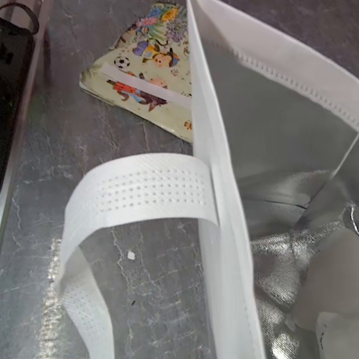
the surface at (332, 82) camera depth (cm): 17.5
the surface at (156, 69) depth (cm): 46.5
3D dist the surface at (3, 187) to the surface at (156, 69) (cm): 19.4
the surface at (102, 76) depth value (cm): 46.0
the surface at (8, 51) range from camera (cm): 48.2
